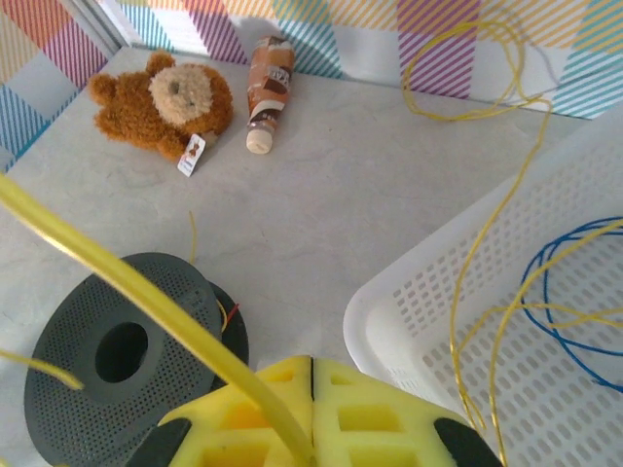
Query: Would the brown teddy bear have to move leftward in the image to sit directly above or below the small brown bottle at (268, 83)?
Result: No.
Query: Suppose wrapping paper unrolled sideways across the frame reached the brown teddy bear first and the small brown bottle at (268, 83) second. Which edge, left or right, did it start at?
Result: Left.
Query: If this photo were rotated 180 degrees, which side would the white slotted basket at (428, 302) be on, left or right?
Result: Left.
